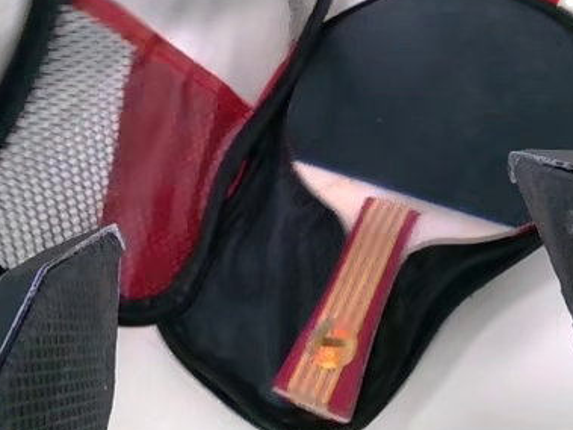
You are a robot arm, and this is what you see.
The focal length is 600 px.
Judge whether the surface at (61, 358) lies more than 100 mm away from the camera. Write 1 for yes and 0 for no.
0
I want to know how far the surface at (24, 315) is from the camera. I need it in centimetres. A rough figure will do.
Estimated at 7 cm.
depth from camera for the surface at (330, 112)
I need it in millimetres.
290 mm, roughly.
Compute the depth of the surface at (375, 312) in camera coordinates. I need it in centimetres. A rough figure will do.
24 cm.
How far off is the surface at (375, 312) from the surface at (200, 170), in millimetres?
That's roughly 104 mm.
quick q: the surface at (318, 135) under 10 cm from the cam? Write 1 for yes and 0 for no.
0
